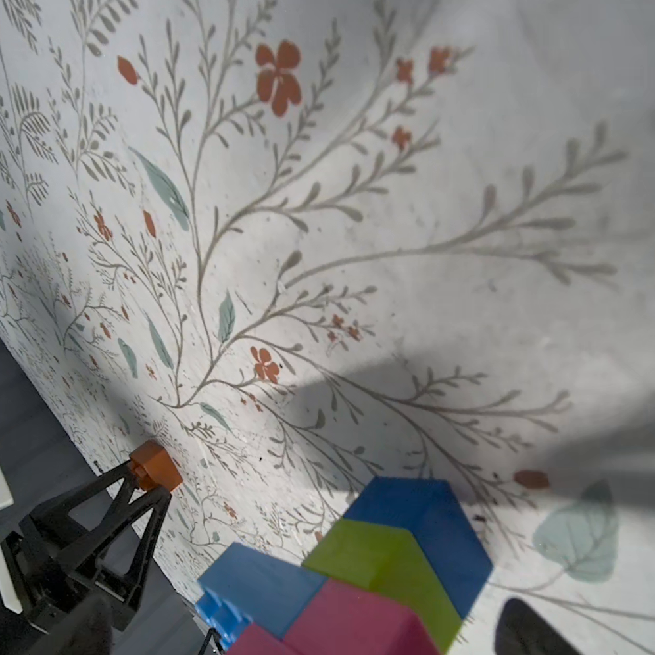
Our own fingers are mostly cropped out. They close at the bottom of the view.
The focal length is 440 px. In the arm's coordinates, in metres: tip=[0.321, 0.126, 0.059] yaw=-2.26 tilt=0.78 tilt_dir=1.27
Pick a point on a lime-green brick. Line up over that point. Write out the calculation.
Lime-green brick: at (373, 556)
Where the gripper would land: (439, 462)
Gap right in the image ≈ -0.001 m
Gap up in the image ≈ -0.011 m
Image right, in the arm's axes = (cos(yaw), sin(yaw)) = (cos(-2.26), sin(-2.26)) = (-0.636, -0.772)
Image up, in the arm's axes = (-sin(yaw), cos(yaw)) = (0.772, -0.636)
Move = gap right × image right + gap up × image up = -0.001 × (-0.636, -0.772) + (-0.011) × (0.772, -0.636) = (-0.008, 0.008) m
New position = tip + move = (0.321, 0.126) + (-0.008, 0.008) = (0.313, 0.134) m
Length of the move = √((-0.008)² + 0.008²) = 0.011 m
Lined up before moving (within 0.02 m)? 0.011 < 0.02, so yes
